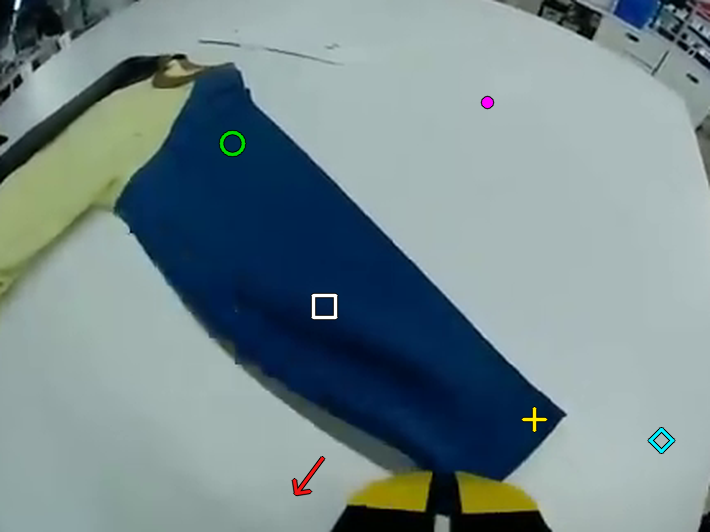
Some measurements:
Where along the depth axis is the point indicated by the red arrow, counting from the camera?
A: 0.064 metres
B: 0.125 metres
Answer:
B
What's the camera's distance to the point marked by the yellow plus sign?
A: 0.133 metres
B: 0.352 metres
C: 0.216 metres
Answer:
A
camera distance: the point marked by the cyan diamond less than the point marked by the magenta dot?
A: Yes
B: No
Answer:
A
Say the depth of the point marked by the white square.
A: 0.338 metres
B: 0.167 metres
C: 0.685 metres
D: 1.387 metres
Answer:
B
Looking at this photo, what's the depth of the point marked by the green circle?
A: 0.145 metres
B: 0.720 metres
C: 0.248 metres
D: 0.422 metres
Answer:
C
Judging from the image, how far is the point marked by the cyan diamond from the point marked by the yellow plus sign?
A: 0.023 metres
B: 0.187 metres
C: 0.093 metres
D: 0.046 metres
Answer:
C
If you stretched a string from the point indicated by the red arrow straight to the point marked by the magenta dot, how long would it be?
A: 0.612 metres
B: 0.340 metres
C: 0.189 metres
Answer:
B
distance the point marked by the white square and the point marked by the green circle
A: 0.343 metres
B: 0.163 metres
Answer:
B
